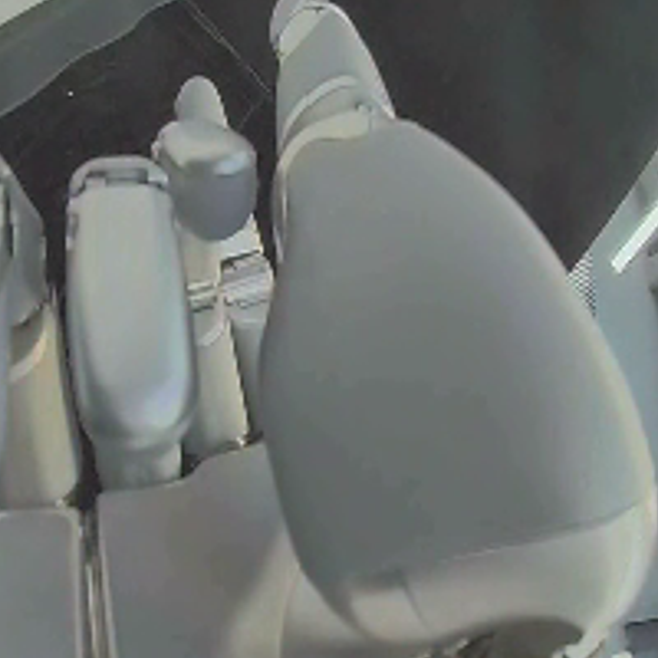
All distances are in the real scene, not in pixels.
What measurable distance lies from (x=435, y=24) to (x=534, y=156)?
39.1 cm

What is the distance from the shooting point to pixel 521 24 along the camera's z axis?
0.905 m

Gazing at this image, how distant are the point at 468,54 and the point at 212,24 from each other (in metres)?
0.621

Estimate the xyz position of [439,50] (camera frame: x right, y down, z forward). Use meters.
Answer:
(0.276, -0.533, 0.962)

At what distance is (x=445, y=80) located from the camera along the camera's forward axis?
3.266ft

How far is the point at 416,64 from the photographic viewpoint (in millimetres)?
983

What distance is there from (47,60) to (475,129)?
3.342 ft

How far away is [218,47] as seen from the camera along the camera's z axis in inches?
31.06

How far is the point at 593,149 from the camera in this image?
1.035 metres

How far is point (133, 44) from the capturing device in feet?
2.190

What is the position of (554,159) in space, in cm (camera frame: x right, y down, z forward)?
(61.1, -33.6, 105.8)

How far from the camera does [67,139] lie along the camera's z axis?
1.951 ft

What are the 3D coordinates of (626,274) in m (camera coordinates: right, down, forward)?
(1.621, -0.149, 2.112)

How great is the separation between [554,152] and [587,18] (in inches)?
11.83

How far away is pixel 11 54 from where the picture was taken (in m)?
0.217

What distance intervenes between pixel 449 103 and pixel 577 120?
36.0 cm

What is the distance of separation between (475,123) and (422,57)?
0.197m

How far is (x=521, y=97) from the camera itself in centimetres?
99.3
